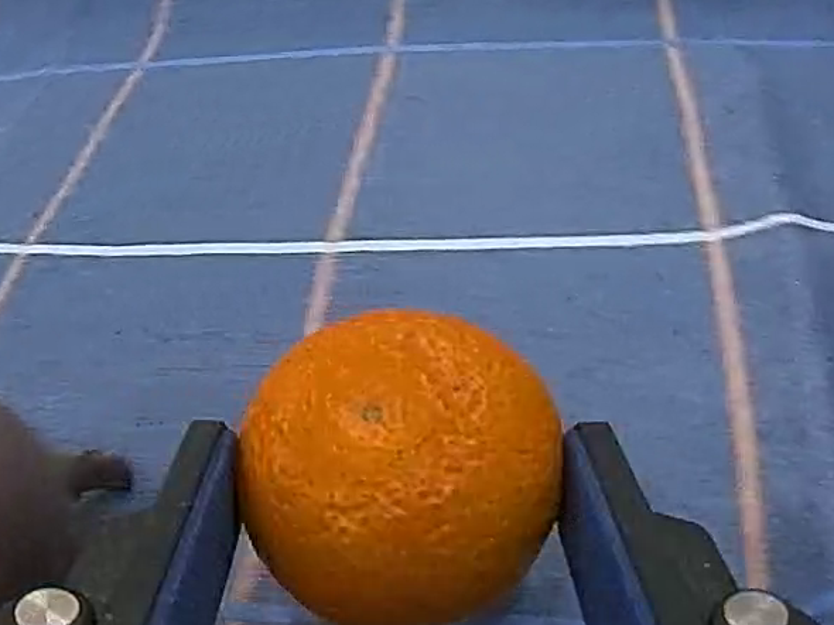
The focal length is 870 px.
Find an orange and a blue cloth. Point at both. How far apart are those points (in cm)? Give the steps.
Orange: at (397, 471), depth ~ 10.2 cm
Blue cloth: at (523, 123), depth ~ 23.4 cm
Gap across the image ~ 6.6 cm
Depth gap = 23.4 - 10.2 = 13.2 cm
Total distance = sqrt(gap across the image**2 + depth gap**2) = sqrt(6.6**2 + 13.2**2) = 14.8 cm
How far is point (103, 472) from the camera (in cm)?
16.0
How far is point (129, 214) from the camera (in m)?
0.231
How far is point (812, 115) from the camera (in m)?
0.220
